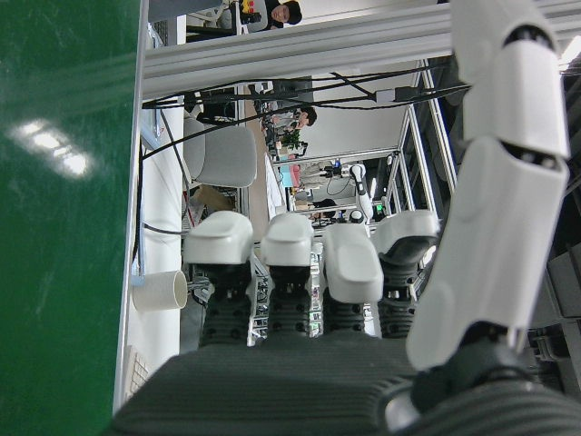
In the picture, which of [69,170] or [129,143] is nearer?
[69,170]

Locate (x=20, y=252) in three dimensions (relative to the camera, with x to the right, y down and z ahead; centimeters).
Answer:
(-12.7, 1.5, 19.7)

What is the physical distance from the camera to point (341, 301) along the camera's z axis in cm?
17.6

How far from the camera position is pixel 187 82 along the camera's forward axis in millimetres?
548

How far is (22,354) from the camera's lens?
19.3cm

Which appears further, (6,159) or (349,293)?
(6,159)

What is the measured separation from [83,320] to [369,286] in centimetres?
17.5

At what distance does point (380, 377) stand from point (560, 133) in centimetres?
7.0

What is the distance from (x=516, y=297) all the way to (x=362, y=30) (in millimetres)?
514

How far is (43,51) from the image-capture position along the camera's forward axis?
227mm

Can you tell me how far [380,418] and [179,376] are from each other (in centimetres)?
5.1

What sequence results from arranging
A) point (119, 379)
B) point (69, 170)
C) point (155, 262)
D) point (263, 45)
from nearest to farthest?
point (69, 170)
point (119, 379)
point (263, 45)
point (155, 262)

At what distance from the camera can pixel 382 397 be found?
99 millimetres

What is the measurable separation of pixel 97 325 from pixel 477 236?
245mm

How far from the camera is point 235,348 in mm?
120

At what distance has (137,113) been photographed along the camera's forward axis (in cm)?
36.4

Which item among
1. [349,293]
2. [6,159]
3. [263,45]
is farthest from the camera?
[263,45]

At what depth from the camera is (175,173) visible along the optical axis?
50.13 inches

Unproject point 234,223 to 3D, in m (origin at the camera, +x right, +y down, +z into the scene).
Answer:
(-0.023, 0.001, 0.171)

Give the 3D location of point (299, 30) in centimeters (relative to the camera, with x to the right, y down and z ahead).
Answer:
(0.9, -24.5, 54.1)

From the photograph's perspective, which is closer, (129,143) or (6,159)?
(6,159)

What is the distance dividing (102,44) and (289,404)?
0.298 meters

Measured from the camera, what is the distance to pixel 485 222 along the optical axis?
0.090 metres
